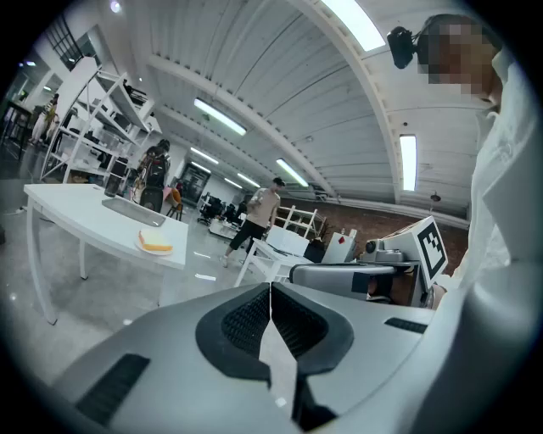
Prompt: If you stretched a string from the surface at x=244, y=182 straight to the surface at x=250, y=182, how long would it be?
Response: Approx. 0.29 metres.

Prompt: Which of the surface at x=244, y=182 or the surface at x=340, y=230 is the shorter distance from the camera?
Response: The surface at x=340, y=230.

Prompt: What distance separates the surface at x=347, y=211 from the surface at x=213, y=217?
Response: Approx. 4.93 metres.

Prompt: What's the depth to the surface at x=250, y=182?
Response: Approx. 5.58 metres.

Prompt: Am I right that the surface at x=333, y=236 is closer to the camera than the surface at x=347, y=211, or not? (yes/no)
Response: Yes.

